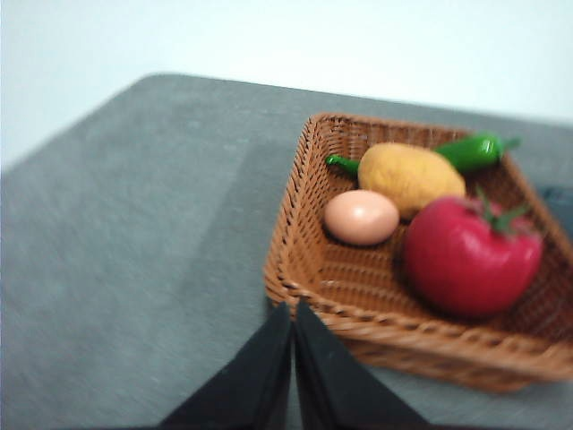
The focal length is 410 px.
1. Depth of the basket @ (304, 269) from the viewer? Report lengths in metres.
I'd say 0.267 metres.
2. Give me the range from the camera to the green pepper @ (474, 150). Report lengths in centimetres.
The depth is 37.5 centimetres.
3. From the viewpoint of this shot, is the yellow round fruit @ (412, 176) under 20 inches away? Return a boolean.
True
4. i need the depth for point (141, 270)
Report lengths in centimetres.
29.1 centimetres from the camera.
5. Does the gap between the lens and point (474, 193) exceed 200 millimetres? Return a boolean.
True
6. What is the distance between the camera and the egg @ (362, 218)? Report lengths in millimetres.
Maybe 304 millimetres.
